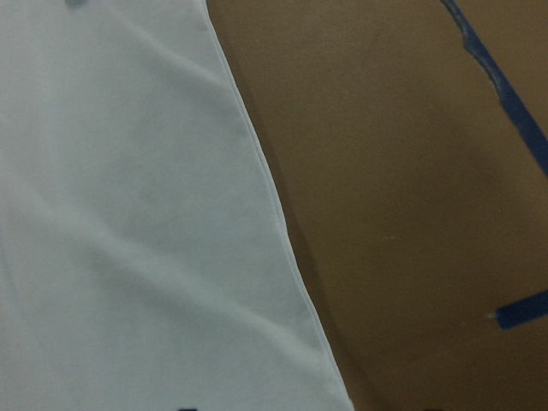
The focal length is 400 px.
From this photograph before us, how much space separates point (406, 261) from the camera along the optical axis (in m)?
0.207

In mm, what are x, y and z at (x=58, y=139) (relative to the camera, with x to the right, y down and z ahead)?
(-157, -47, 287)

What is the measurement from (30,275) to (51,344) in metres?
0.050

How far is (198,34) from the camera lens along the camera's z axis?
28.0cm

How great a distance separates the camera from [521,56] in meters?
0.219

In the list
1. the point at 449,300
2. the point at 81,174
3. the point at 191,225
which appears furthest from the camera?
the point at 81,174

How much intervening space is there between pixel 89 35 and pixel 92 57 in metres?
0.021

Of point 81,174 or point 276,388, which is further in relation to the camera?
point 81,174

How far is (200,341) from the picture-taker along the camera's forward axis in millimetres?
222

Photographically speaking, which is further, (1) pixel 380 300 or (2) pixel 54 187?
(2) pixel 54 187

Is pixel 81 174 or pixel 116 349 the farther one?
pixel 81 174

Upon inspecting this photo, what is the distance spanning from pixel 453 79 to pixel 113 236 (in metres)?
0.227

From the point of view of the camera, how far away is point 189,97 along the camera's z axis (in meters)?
0.267

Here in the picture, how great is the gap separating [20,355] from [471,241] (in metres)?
0.276

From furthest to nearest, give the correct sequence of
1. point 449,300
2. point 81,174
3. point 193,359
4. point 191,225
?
1. point 81,174
2. point 191,225
3. point 193,359
4. point 449,300

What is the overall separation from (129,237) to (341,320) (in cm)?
14.0

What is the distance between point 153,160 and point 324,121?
0.115m

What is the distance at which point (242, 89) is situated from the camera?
25.9cm

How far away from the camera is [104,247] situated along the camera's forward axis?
25.4 centimetres

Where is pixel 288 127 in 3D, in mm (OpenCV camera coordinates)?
(8, -47, 244)

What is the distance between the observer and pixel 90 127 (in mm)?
282

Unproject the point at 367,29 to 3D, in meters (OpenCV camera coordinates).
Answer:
(0.058, -0.109, 0.248)

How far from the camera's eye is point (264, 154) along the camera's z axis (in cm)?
24.3
